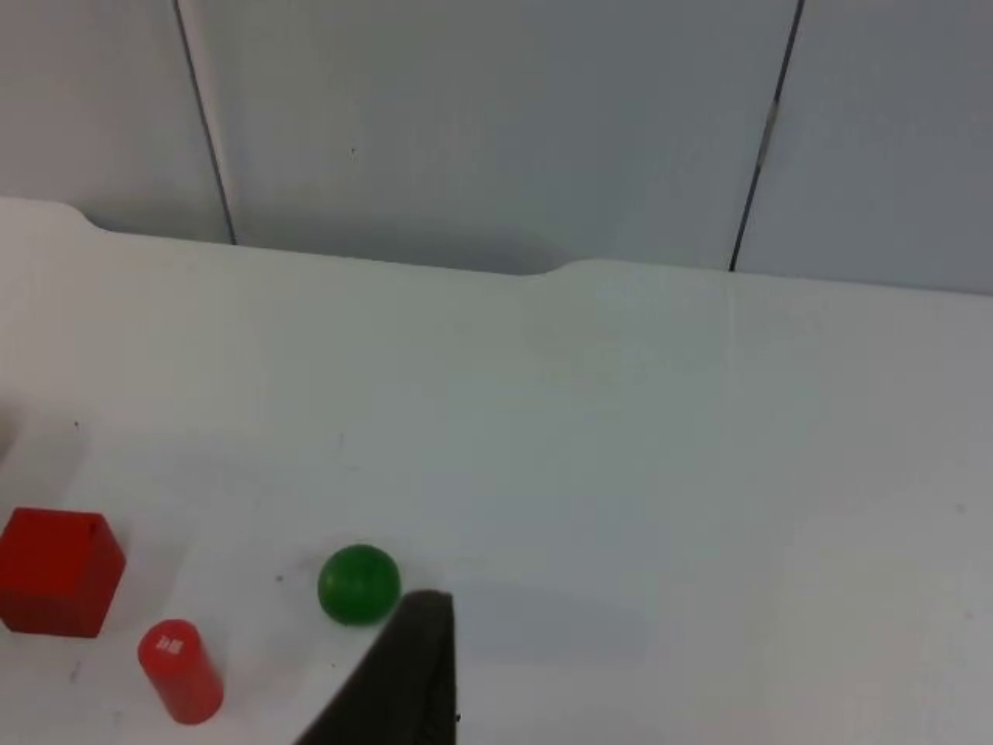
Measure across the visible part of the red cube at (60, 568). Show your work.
True size ≈ 6.6 cm
Edge pixels: (56, 633), (65, 511)
Size in the image = √((65 − 56)² + (633 − 511)²) = 122 px
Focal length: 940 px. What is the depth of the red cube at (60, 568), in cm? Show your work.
Depth = focal length × true size / size in the image = 940 × 6.6 / 122 = 50.9 cm
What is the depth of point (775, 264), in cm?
72.8
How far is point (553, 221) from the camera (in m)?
0.72
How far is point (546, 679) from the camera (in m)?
0.51
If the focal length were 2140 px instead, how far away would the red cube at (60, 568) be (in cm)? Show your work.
Depth = focal length × true size / size in the image = 2140 × 6.6 / 122 = 115.8 cm
